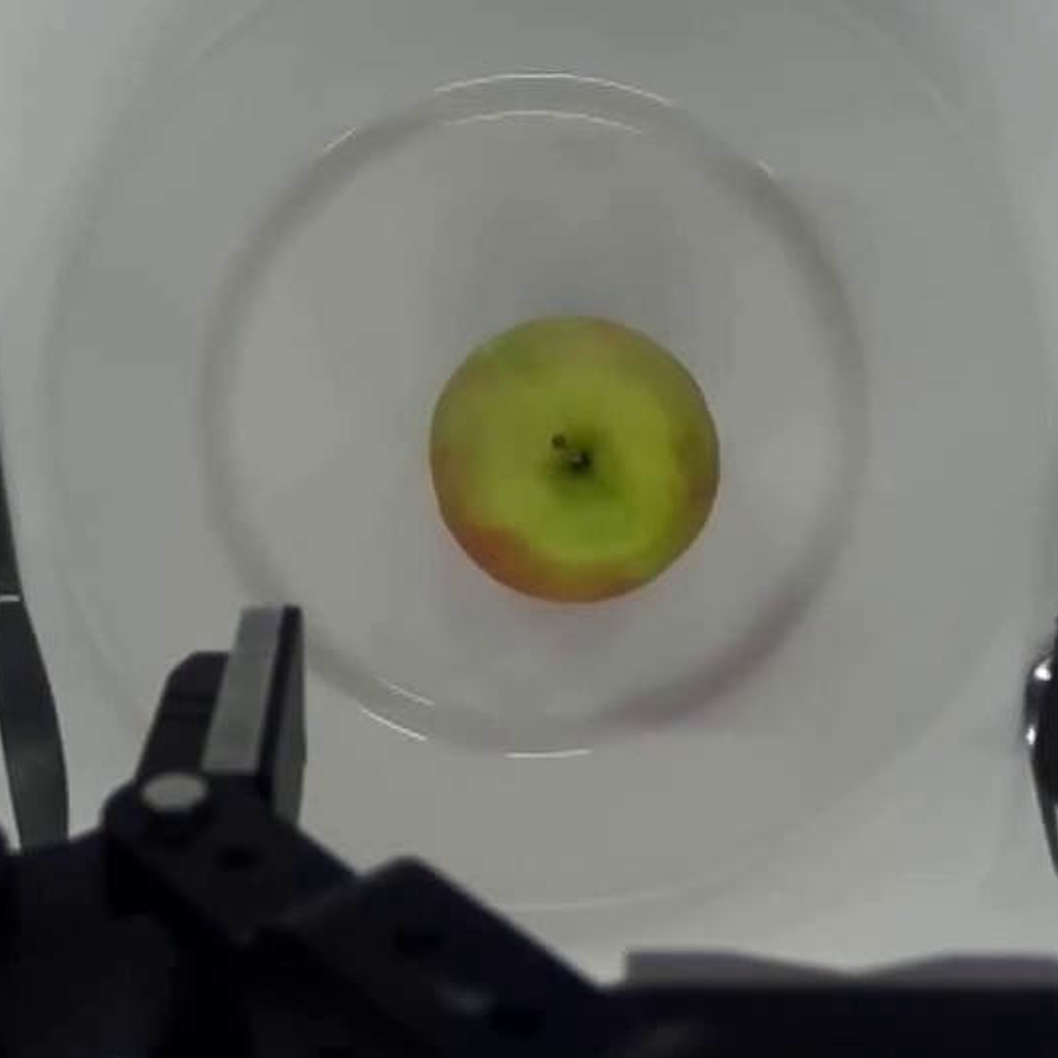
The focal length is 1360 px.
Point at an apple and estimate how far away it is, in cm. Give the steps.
Location: (572, 433)
Edge pixels: (429, 459), (717, 459)
Span in pixels = 717 - 429 = 288 px
True span: about 6.5 cm
Distance = focal length * true span / span in pixels = 1360 * 6.5 / 288 = 30.7 cm
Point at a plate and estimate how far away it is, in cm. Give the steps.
Location: (546, 116)
Edge pixels: (46, 408), (1045, 408)
Span in pixels = 1045 - 46 = 999 px
True span: about 26.1 cm
Distance = focal length * true span / span in pixels = 1360 * 26.1 / 999 = 35.5 cm
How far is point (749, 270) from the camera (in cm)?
35.5
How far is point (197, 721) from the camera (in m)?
0.132
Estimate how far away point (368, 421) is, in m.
0.366
